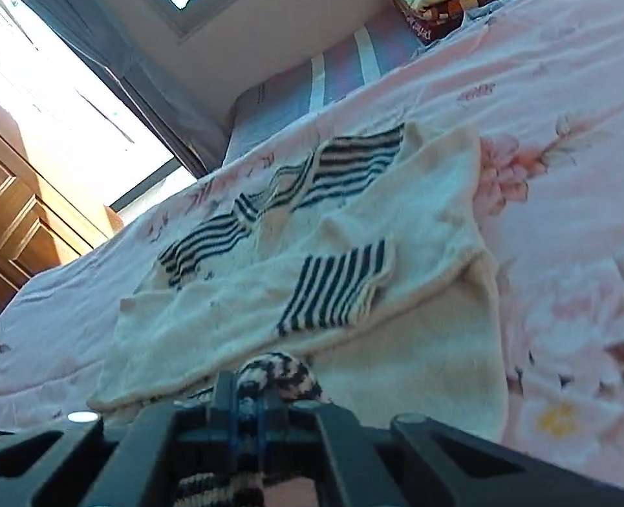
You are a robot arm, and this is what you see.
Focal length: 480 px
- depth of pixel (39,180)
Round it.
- 229cm.
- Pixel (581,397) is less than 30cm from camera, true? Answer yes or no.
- Yes.
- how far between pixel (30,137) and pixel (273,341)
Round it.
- 264cm.
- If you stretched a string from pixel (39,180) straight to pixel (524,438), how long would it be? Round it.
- 265cm.
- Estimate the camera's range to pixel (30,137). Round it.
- 235cm.
